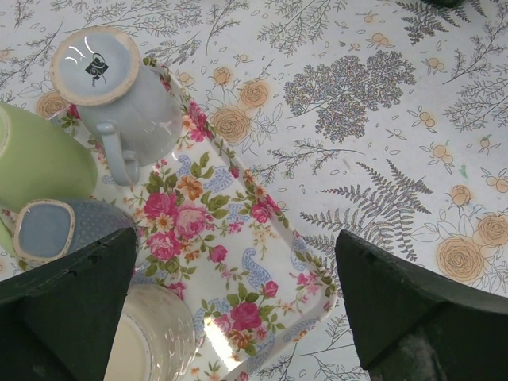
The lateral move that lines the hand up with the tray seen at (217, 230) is 16 millimetres left.
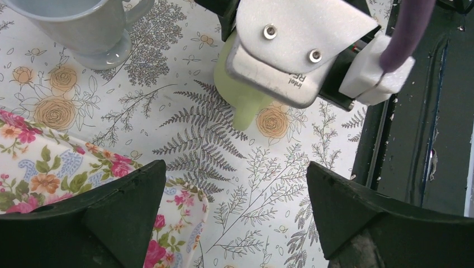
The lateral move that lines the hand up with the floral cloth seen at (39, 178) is 192 millimetres left.
